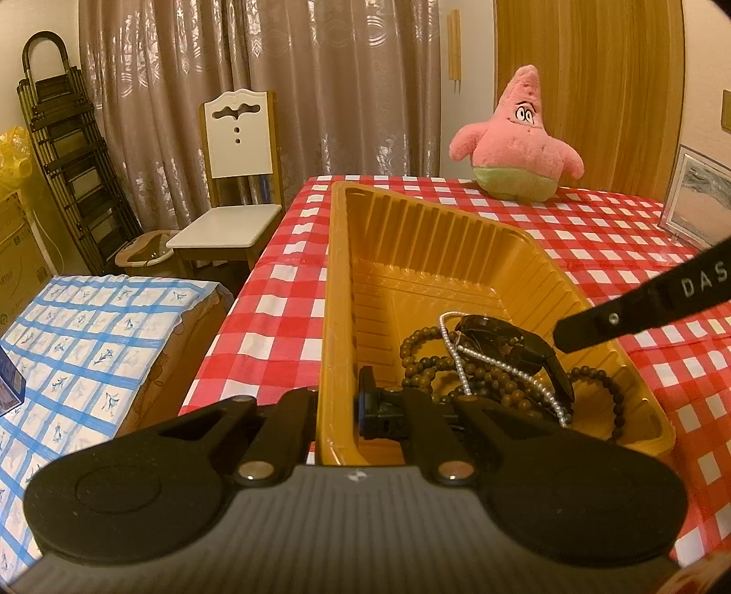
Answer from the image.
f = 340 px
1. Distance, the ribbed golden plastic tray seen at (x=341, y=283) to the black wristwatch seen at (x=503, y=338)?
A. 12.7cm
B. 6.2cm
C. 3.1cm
A
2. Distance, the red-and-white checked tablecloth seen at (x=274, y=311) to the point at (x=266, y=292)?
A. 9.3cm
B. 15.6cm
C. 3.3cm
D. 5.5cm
C
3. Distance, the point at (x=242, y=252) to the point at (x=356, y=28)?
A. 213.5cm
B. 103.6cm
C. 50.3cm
B
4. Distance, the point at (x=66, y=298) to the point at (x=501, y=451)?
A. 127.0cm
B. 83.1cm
A
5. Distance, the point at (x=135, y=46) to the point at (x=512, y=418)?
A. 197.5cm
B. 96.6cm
A
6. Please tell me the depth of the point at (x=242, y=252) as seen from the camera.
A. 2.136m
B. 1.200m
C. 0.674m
B
